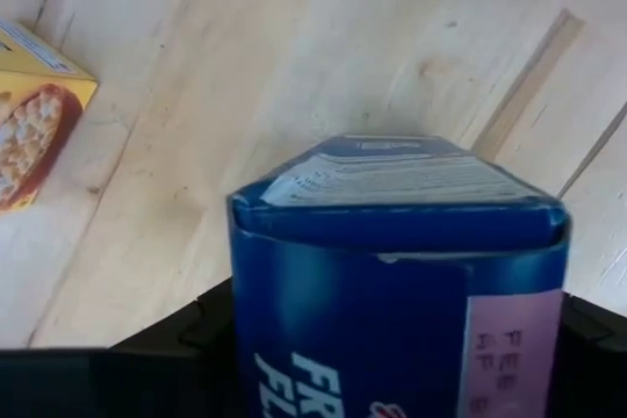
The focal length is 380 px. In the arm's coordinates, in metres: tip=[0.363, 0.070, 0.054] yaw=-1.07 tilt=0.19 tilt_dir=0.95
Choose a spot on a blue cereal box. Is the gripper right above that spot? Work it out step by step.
Blue cereal box: pixel (398, 267)
Going straight down, the gripper lands at: (380, 272)
Offset right in the picture ≈ 0.002 m
Offset up in the picture ≈ 0.022 m
Picture right, in the arm's axes = (cos(yaw), sin(yaw)) = (cos(-1.07), sin(-1.07)) = (0.480, -0.877)
Picture up, in the arm's axes = (-sin(yaw), cos(yaw)) = (0.877, 0.480)
Move = offset right · picture right + offset up · picture up = 0.002 · (0.480, -0.877) + 0.022 · (0.877, 0.480) = (0.020, 0.009) m
Goal = tip + move = (0.363, 0.070) + (0.020, 0.009) = (0.383, 0.079) m
Length of the move = √(0.020² + 0.009²) = 0.022 m
Lined up (within 0.02 m)? 0.022 ≥ 0.02, so no
